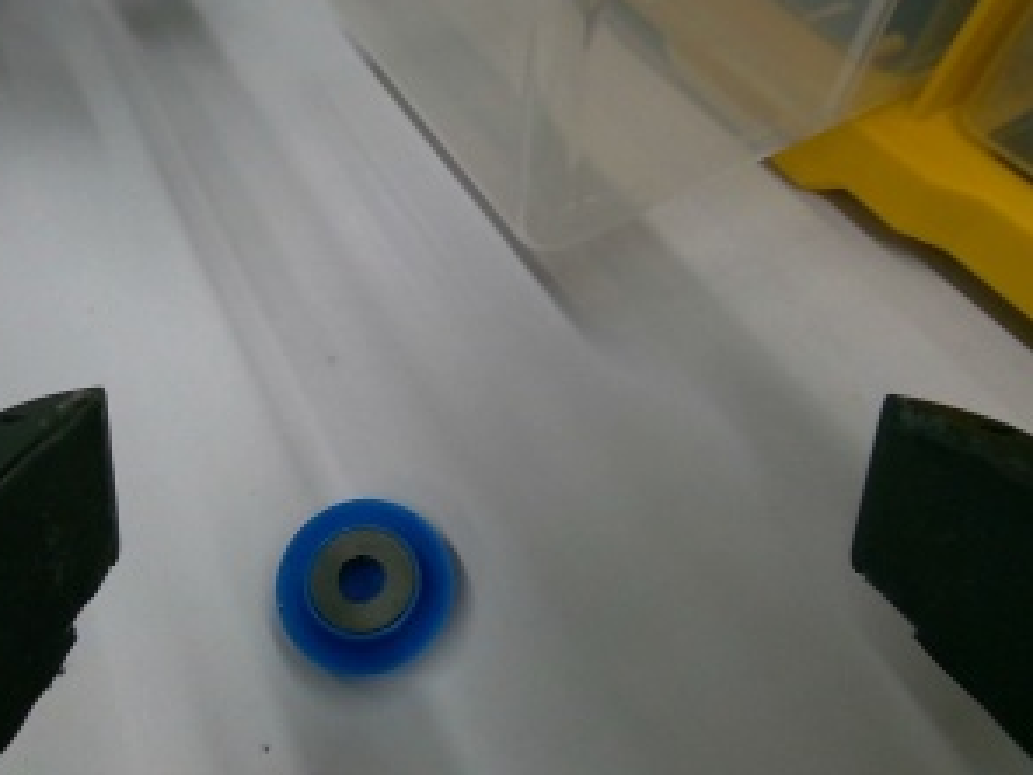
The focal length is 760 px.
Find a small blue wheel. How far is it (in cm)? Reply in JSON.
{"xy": [364, 581], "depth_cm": 12.6}
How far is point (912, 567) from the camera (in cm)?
7.9
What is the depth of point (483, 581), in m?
0.131
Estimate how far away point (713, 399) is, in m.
0.148
